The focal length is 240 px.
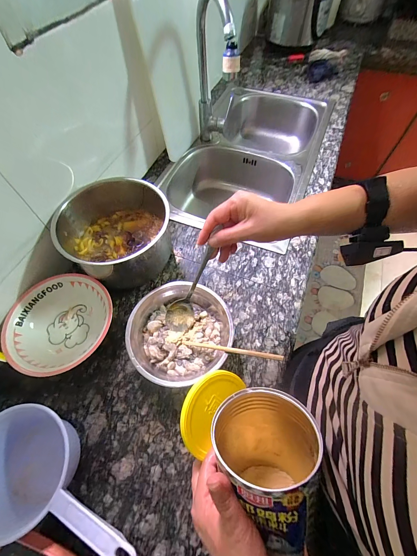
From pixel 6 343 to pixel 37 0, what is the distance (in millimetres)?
551

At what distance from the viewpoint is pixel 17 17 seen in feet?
1.127

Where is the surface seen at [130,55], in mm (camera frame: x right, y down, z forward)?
(-173, -490, 541)

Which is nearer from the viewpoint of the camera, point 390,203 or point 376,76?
point 390,203

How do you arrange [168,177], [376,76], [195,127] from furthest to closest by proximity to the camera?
1. [376,76]
2. [195,127]
3. [168,177]

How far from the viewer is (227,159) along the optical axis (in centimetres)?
82.1

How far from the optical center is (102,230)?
1.916 ft

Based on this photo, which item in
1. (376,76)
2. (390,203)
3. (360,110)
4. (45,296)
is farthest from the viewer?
(360,110)

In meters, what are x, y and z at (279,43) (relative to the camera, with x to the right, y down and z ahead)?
(0.298, -0.991, 1.061)

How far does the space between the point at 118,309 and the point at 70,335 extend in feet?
0.347

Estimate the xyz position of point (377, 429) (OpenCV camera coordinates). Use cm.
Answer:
(11.0, 10.0, 16.3)

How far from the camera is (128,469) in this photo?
0.390 metres

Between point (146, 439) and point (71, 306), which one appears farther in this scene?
point (71, 306)

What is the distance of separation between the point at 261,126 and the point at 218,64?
0.284 meters

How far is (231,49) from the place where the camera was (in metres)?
0.515

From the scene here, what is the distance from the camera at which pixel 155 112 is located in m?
0.702

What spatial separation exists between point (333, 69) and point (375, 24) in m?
0.387

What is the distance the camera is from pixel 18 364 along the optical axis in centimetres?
41.6

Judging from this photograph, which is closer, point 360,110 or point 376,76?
point 376,76

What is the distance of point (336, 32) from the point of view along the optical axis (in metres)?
1.111

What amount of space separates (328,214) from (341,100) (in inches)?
35.74

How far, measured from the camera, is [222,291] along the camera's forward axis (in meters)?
0.553

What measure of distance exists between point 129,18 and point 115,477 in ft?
2.769
